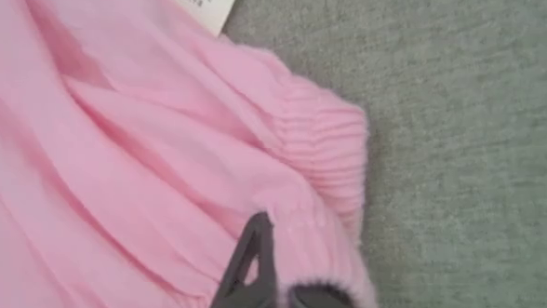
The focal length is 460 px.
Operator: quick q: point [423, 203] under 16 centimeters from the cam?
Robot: yes
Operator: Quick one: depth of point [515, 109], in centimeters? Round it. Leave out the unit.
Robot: 9
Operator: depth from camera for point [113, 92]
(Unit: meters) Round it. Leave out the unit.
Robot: 0.13
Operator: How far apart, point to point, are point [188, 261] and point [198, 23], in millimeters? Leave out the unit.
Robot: 66
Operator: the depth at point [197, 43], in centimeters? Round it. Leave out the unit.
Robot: 12
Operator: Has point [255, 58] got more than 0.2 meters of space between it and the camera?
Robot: no
